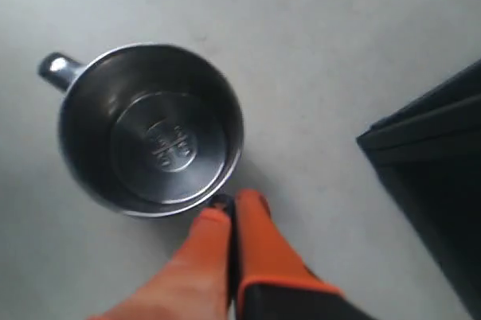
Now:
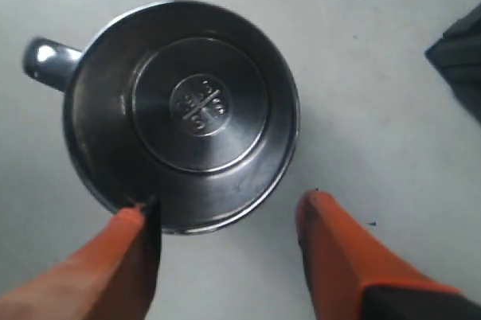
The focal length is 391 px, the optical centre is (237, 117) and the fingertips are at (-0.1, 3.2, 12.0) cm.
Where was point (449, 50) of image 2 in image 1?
[372, 136]
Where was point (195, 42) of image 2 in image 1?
[175, 94]
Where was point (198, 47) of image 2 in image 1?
[177, 100]
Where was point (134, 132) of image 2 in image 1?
[105, 156]
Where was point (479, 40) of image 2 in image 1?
[391, 126]
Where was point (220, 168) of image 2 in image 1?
[178, 201]
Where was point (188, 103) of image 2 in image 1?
[159, 142]
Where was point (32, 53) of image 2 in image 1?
[47, 64]
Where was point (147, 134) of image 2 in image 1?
[117, 161]
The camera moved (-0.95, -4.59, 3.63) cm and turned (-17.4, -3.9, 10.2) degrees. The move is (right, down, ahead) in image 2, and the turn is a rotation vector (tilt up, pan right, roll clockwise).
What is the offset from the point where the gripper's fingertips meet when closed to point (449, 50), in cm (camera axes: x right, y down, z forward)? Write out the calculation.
In image 1: (372, 136)
Lens distortion: small
Without the rotation = (372, 136) rotated by (17.4, 3.9, -10.2) degrees = (399, -15)
Disparity in y = -15 - 50 = -65 px
Pixels from centre = -15 - 117 = -132 px
Depth = (focal length * move down - pixels from centre * move ahead) / disparity = (391 * (-4.59) - (-132) * 3.63) / (-65) = (-1794.69 - (-479.16)) / (-65) = -1315.53 / (-65) = 20.2 cm
Right of the camera: about 10.8 cm
Down from the camera: about -3.4 cm
From the fingertips = (right, down, depth) - fingertips = (10.8, -3.4, 20.2) - (-0.1, 3.2, 12.0) = (10.9, -6.6, 8.2) cm
Between the fingers? no
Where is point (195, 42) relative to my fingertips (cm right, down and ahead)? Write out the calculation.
In image 1: (175, 94)
Lens distortion: small
Without the rotation = (175, 94) rotated by (17.4, 3.9, -10.2) degrees = (185, -20)
Disparity in y = -20 - 42 = -62 px
Pixels from centre = -20 - 117 = -137 px
Depth = (focal length * move down - pixels from centre * move ahead) / disparity = (391 * (-4.59) - (-137) * 3.63) / (-62) = (-1794.69 - (-497.31)) / (-62) = -1297.38 / (-62) = 20.9 cm
Right of the camera = (x - centre x) * depth / focal length = (195 - 237) * 20.9 / 391 = -2.2 cm
Down from the camera = (y - centre y) * depth / focal length = (42 - 117) * 20.9 / 391 = -4.0 cm
From the fingertips = (right, down, depth) - fingertips = (-2.2, -4.0, 20.9) - (-0.1, 3.2, 12.0) = (-2.1, -7.2, 8.9) cm
Between the fingers? no
